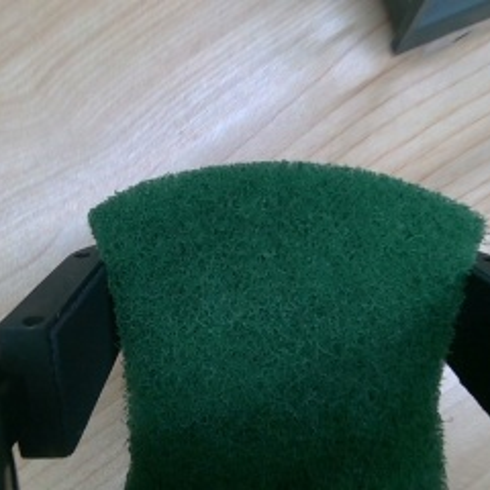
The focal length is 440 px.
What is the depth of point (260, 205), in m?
0.079
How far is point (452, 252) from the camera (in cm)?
8.1
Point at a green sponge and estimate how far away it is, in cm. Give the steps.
Position in the image: (286, 264)
Endpoints: (120, 323), (453, 327)
Span in the image = √((453 − 120)² + (327 − 323)²) = 333 px
True span ≈ 6.3 cm
Distance from the camera = focal length × true span ÷ span in the image = 440 × 6.3 ÷ 333 = 8.3 cm
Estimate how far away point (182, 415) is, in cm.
8.0
